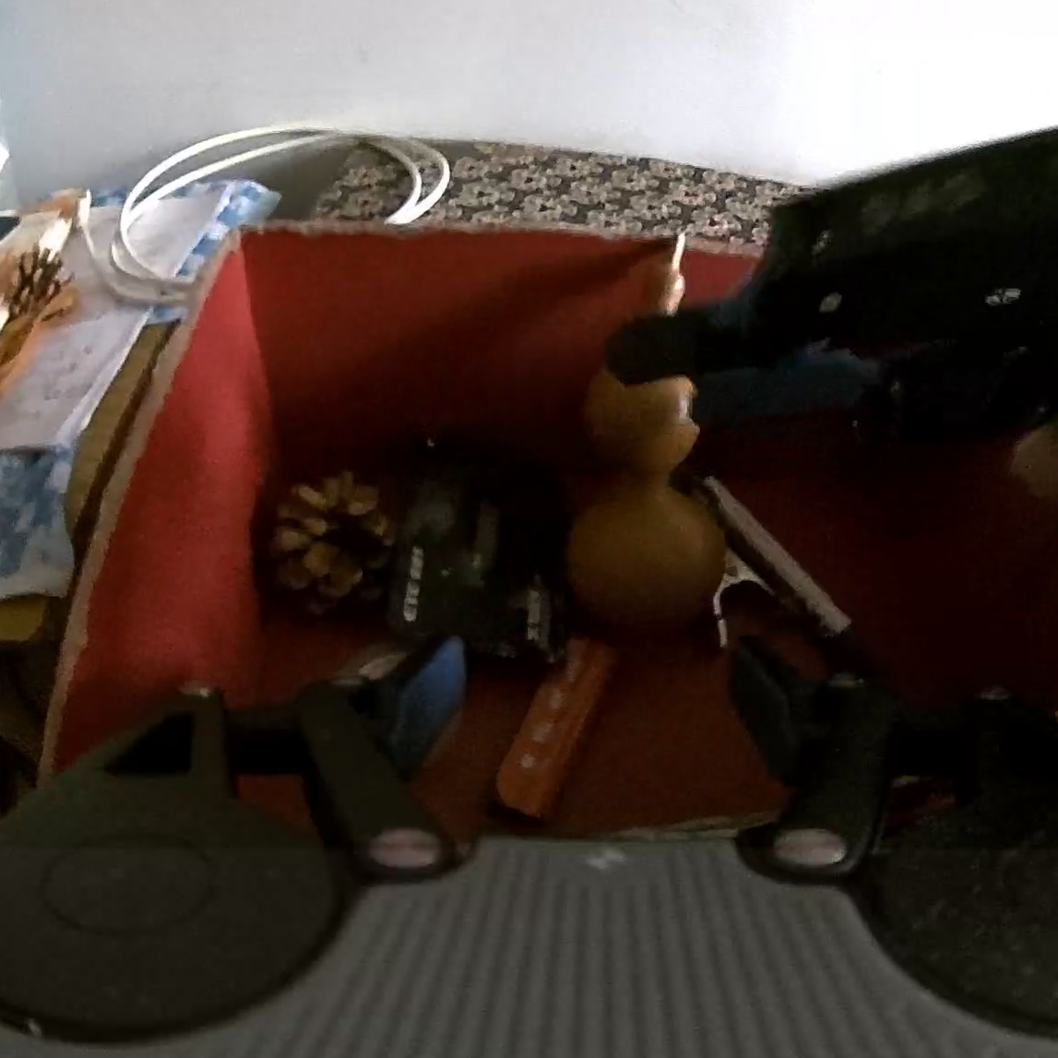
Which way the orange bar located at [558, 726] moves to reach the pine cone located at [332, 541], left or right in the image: left.
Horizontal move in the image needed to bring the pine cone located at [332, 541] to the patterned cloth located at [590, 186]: right.
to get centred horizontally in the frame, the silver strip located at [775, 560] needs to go left.
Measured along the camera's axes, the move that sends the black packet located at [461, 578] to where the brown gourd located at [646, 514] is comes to 2.5 inches to the right, 0.9 inches up and 0.3 inches back.
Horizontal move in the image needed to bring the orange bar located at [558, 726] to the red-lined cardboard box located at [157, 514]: left.
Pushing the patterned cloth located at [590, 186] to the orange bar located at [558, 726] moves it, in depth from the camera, closer
